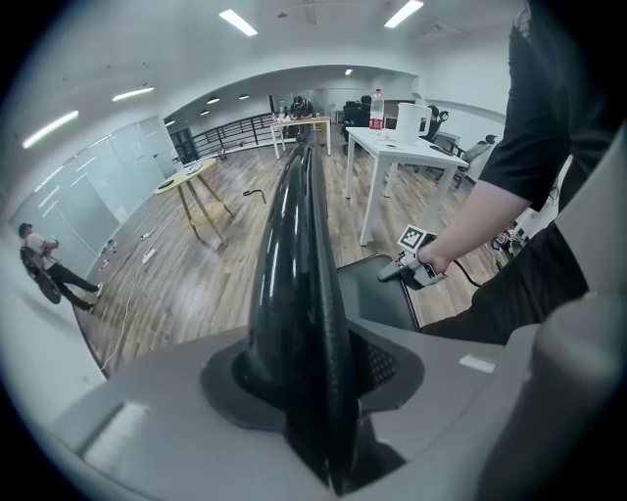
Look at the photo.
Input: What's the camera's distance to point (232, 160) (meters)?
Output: I'd say 3.29m.
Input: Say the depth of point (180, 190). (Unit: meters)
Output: 1.02m from the camera.
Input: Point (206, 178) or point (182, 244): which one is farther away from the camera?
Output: Point (206, 178) is farther.
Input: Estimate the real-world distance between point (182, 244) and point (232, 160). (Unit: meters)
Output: approx 2.99m
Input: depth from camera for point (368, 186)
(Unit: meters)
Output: It's about 1.81m away.
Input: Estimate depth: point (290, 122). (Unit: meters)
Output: Somewhere near 2.24m.
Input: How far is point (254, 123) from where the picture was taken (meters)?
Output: 3.39m, roughly.
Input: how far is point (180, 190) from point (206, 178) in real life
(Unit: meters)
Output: About 2.31m, straight-line.
